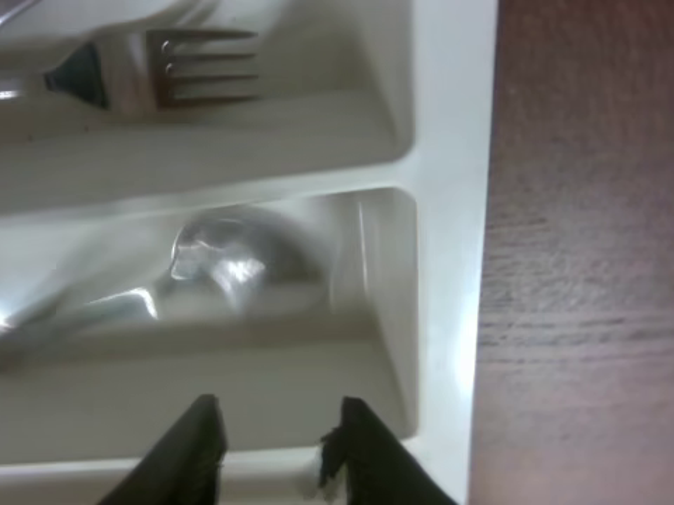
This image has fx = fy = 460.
Which way would a fan aimed from the spoon near (239,254) at the fork near (129,72) push the air, right or left as seen by the camera?
left
Is a leftward move in the image the correct choice for getting from the fork near (129,72) to the spoon near (239,254)?
no
